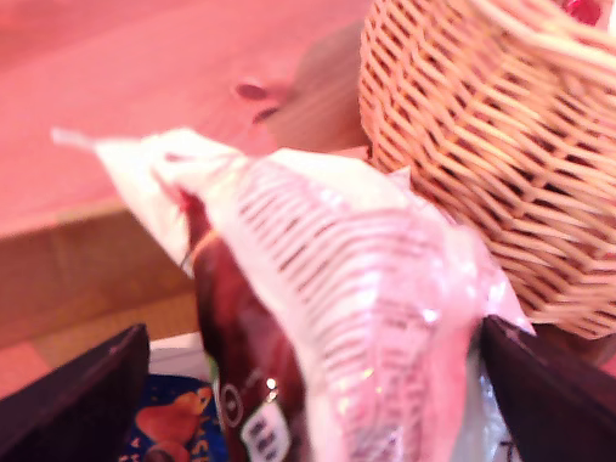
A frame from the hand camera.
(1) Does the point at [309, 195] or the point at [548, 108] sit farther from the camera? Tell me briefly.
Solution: Probably the point at [548, 108].
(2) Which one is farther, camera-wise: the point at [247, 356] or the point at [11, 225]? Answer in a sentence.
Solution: It would be the point at [11, 225].
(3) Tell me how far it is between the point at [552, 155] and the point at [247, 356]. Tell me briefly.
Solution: Roughly 4.4in.
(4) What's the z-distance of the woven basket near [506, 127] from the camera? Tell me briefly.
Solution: Somewhere near 6.8in.
